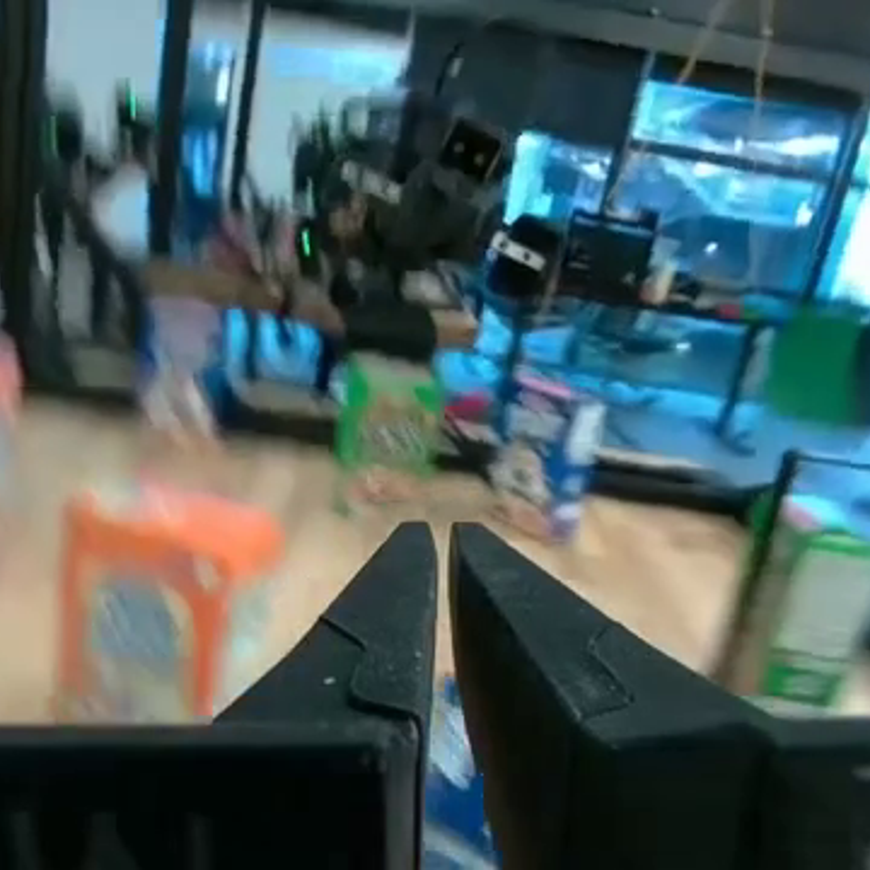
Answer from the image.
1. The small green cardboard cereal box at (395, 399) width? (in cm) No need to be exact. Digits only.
8
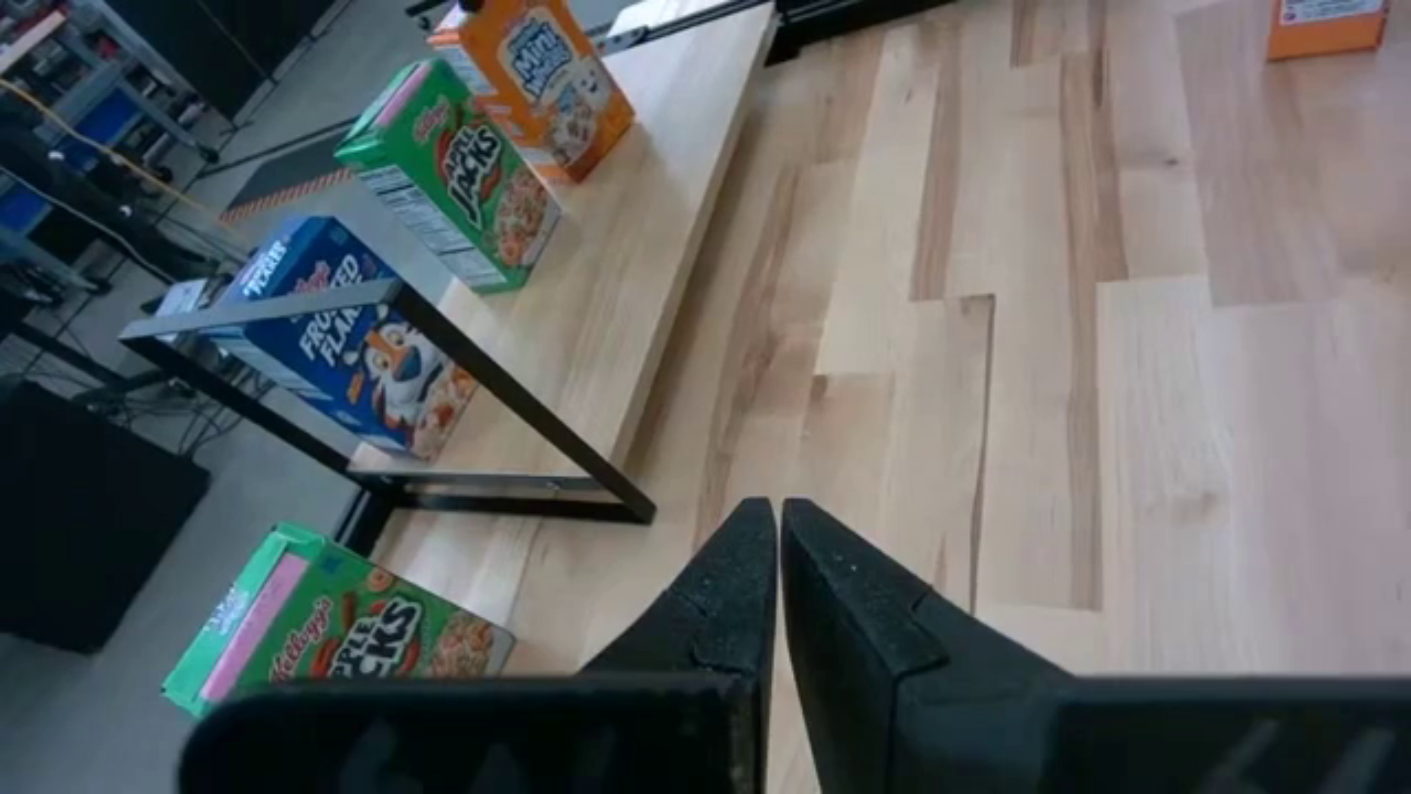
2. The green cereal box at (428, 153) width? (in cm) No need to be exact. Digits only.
8
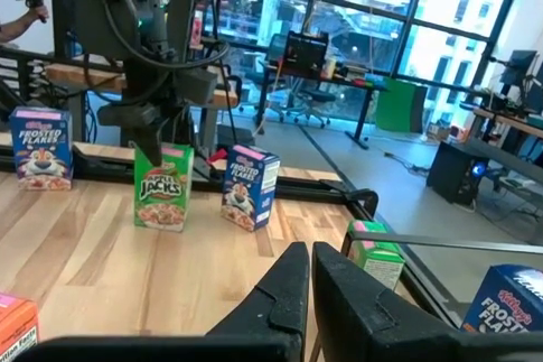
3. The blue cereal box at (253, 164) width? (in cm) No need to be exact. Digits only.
8
